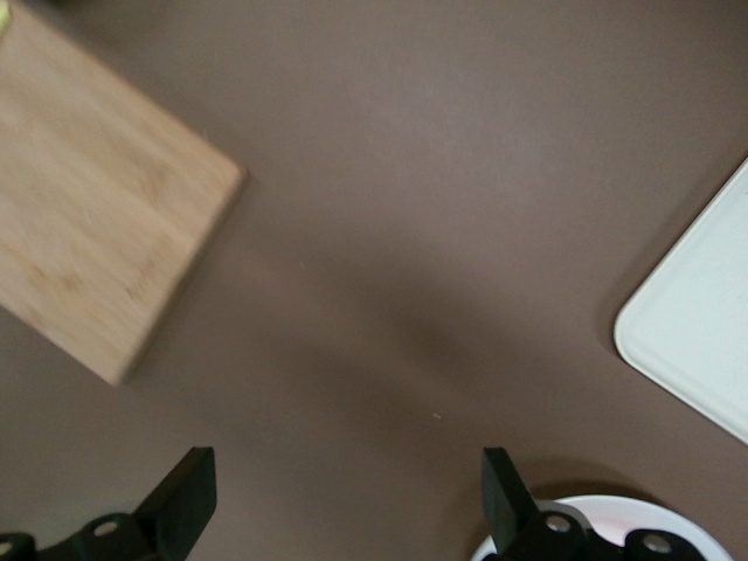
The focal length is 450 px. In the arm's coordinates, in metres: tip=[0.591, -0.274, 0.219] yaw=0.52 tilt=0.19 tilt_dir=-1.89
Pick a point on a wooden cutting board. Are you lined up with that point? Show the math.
Wooden cutting board: pixel (115, 193)
Where the gripper would land: (404, 302)
Gap right in the image ≈ -0.246 m
Gap up in the image ≈ 0.094 m
Image right, in the arm's axes = (cos(yaw), sin(yaw)) = (cos(0.52), sin(0.52)) = (0.868, 0.497)
Image up, in the arm's axes = (-sin(yaw), cos(yaw)) = (-0.497, 0.868)
Move = gap right * image right + gap up * image up = -0.246 * (0.868, 0.497) + 0.094 * (-0.497, 0.868) = (-0.260, -0.041) m
New position = tip + move = (0.591, -0.274) + (-0.260, -0.041) = (0.331, -0.315) m
Length of the move = sqrt((-0.260)^2 + (-0.041)^2) = 0.263 m
Lined up (within 0.02 m)? 0.263 >= 0.02, so no
